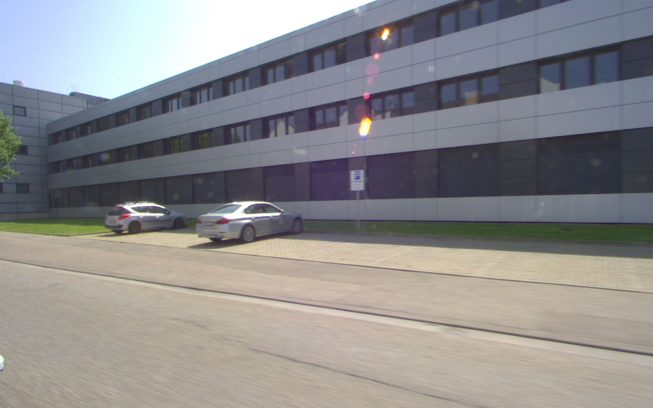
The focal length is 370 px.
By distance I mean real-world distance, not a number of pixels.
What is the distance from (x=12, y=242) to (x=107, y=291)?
47.1 feet

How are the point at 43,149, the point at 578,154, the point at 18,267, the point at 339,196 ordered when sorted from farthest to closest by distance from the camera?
the point at 43,149 → the point at 339,196 → the point at 578,154 → the point at 18,267

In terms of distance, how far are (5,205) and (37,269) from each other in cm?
4536

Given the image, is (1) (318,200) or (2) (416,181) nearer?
(2) (416,181)

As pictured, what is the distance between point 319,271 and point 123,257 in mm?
6900

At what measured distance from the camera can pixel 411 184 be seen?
18.7 metres

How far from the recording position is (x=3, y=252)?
45.4 ft

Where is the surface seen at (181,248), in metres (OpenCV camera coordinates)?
(-5.11, 1.51, 13.30)

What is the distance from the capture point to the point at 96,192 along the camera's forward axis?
131 ft

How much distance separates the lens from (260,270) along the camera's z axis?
8982mm

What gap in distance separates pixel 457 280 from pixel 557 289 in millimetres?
1657

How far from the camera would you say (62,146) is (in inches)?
1754

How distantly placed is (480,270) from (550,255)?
266cm

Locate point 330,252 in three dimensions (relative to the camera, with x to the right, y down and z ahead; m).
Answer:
(0.13, 1.38, 11.08)

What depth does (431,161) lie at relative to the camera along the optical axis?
18.1 meters

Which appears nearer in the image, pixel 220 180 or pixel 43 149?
pixel 220 180

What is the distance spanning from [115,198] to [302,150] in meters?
24.4

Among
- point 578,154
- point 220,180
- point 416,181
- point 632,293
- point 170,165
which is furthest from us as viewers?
point 170,165

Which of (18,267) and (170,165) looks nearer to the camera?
(18,267)

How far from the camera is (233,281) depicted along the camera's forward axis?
7.80 m

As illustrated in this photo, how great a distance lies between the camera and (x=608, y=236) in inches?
424

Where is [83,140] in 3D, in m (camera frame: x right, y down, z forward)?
(-26.26, -6.54, 41.19)

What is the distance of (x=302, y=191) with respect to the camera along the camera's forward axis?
23.0 m
